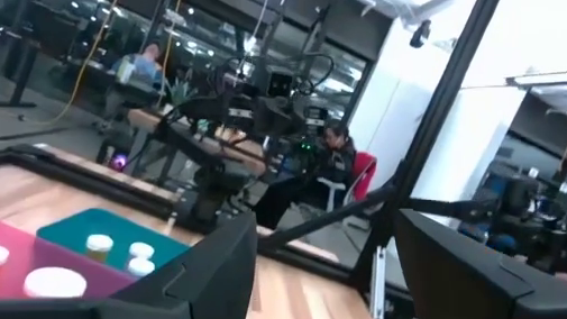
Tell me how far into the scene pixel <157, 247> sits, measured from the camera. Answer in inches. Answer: That's 19.2 in.
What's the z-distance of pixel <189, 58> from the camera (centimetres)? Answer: Looks like 368.7 cm.
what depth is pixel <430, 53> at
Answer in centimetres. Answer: 386.7 cm from the camera.
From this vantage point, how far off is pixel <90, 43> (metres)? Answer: About 3.519 m from the camera.
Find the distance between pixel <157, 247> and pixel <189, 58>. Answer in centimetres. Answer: Around 348.1 cm, point to point.
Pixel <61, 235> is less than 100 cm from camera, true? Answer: yes
